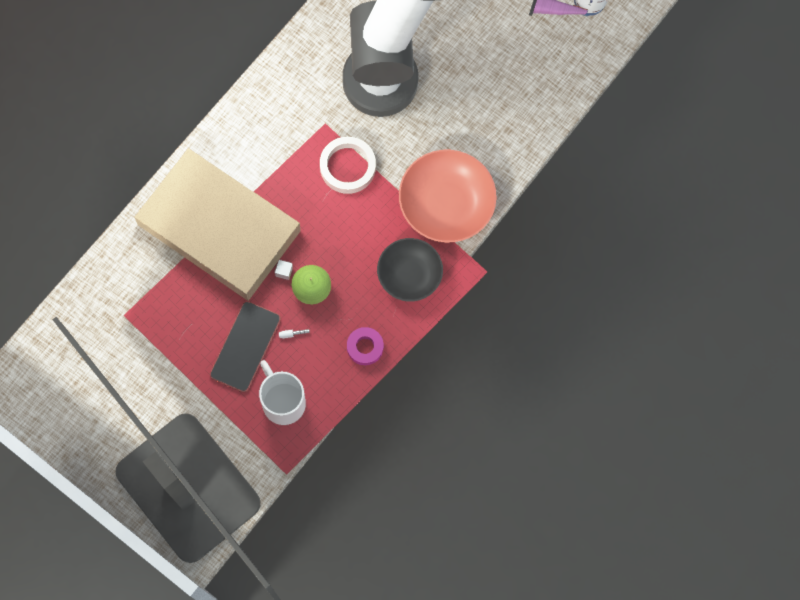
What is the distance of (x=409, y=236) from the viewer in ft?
9.033

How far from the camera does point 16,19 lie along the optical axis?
3.539 m

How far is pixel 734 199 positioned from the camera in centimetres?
347.4

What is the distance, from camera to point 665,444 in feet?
10.907

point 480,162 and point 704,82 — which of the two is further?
point 704,82

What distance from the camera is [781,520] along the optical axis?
3289 mm

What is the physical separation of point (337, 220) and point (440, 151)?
0.224 metres

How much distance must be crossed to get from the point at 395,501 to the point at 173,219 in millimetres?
905

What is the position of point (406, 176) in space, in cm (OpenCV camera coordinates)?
(1.2, -22.2, 274.5)

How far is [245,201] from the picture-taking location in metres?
2.711

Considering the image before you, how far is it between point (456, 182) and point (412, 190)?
8.4 cm

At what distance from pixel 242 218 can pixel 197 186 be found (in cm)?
10.1

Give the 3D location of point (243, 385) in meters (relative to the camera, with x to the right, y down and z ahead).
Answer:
(-0.274, 0.150, 2.666)

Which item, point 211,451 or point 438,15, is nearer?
point 211,451

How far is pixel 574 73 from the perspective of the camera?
2.845 m

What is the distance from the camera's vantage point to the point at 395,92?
9.144 feet

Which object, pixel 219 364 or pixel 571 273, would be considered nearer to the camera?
pixel 219 364
